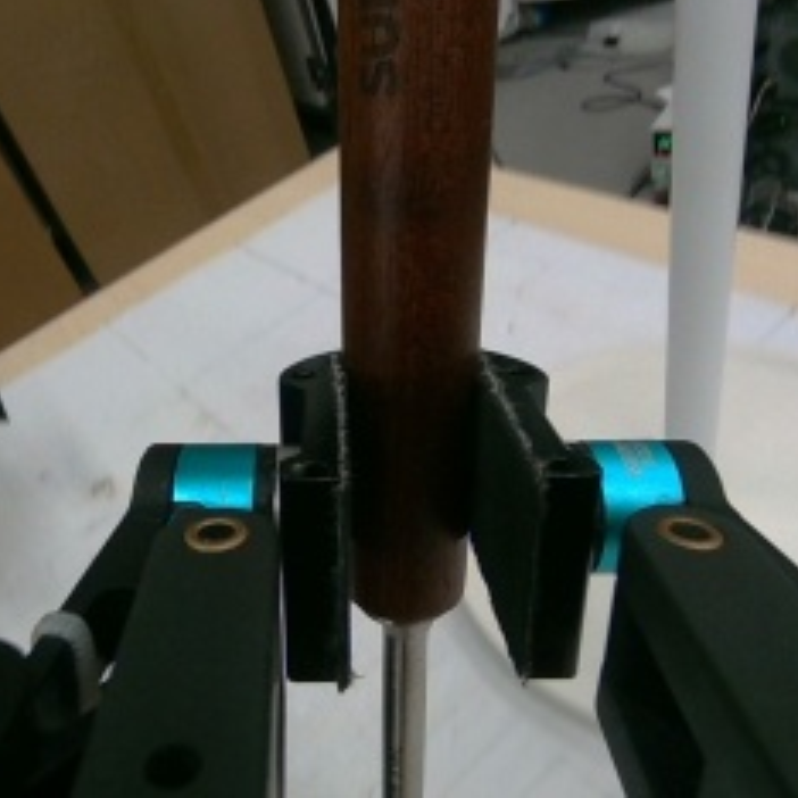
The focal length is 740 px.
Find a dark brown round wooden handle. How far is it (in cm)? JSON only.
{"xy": [417, 22], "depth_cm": 8.2}
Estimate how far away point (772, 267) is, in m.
0.438
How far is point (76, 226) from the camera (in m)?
2.095
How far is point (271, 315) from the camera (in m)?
0.535
